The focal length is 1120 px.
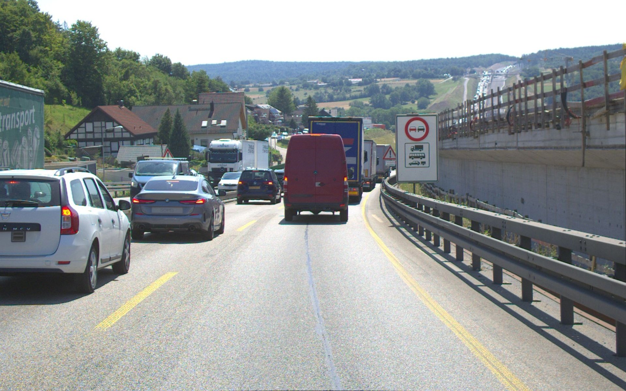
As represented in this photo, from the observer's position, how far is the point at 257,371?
8.55 meters

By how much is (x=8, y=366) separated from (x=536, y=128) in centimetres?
2931

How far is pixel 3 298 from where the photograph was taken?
1316 cm

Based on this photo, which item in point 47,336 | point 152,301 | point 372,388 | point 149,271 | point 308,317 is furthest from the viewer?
point 149,271

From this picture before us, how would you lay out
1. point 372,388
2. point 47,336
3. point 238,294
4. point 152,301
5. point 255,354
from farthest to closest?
1. point 238,294
2. point 152,301
3. point 47,336
4. point 255,354
5. point 372,388

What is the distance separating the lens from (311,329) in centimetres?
1088

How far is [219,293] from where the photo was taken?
13969 mm

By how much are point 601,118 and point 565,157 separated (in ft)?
24.1

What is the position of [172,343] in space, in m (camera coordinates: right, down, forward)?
(-1.23, 1.35, 9.95)

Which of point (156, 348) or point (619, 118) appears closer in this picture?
point (156, 348)

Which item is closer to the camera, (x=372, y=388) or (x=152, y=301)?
(x=372, y=388)

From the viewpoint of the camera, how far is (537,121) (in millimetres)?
36232

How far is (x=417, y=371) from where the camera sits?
863 cm

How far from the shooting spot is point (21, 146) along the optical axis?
106 ft

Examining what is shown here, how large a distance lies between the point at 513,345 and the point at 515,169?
3901 centimetres

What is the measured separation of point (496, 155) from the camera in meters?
51.8

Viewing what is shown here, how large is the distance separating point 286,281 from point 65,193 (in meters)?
3.90

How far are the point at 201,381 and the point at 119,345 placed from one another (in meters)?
1.87

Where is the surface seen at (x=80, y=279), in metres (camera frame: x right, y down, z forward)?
(-2.68, 1.01, 12.96)

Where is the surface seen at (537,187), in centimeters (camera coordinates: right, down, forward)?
(875, -15, 4317)

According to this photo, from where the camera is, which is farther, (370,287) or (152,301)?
(370,287)

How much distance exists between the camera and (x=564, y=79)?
31.8 metres

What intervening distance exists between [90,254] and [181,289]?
1582 millimetres
